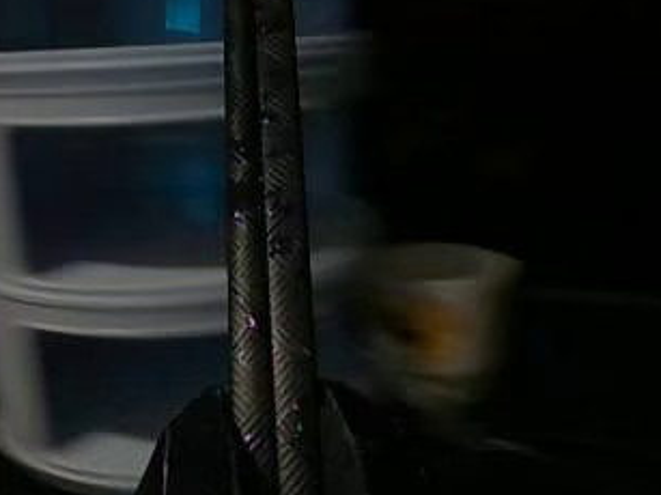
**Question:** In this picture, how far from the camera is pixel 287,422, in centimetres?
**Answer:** 9.2 centimetres

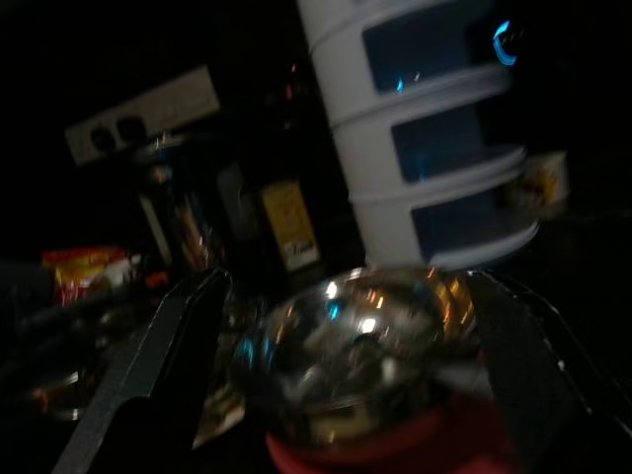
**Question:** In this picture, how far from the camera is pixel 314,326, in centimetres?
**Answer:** 29.8 centimetres

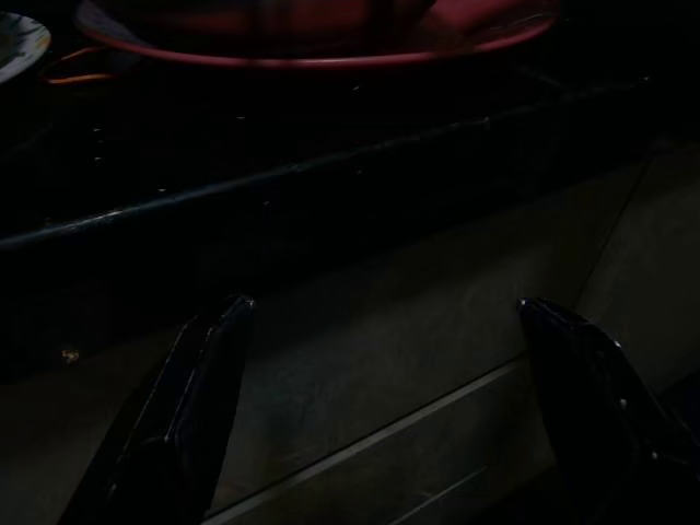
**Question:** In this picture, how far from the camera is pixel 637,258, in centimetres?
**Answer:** 37.6 centimetres

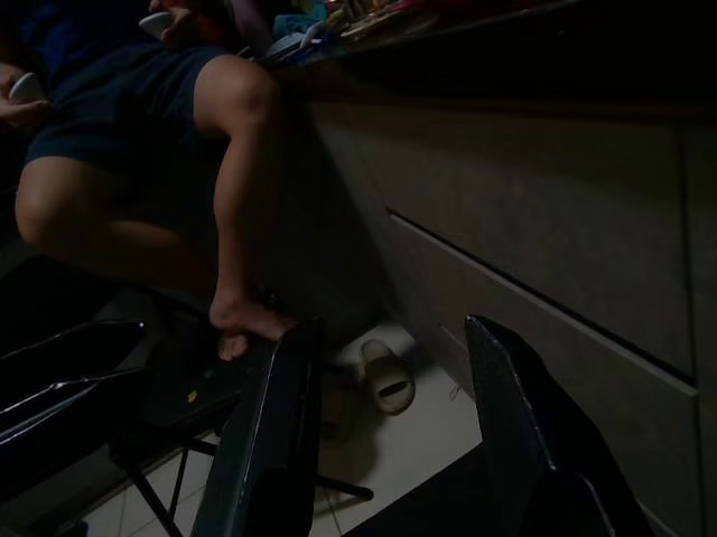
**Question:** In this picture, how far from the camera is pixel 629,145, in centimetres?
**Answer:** 21.5 centimetres

